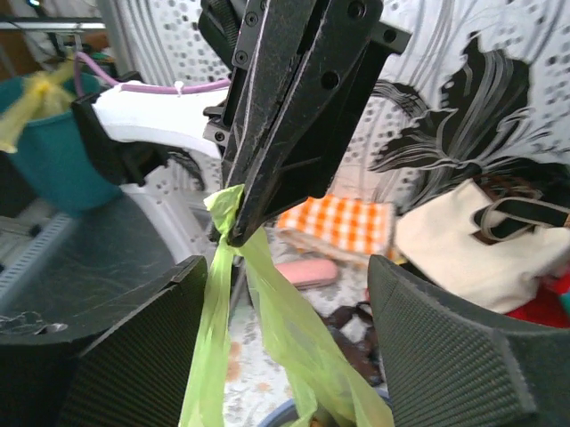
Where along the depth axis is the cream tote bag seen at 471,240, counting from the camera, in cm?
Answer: 69.4
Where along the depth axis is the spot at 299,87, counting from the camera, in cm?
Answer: 13.4
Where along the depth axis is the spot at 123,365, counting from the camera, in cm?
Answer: 7.5
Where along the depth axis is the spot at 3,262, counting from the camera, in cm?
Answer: 75.9
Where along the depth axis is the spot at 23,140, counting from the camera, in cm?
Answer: 68.5
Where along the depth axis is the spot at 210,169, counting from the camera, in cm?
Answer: 89.7
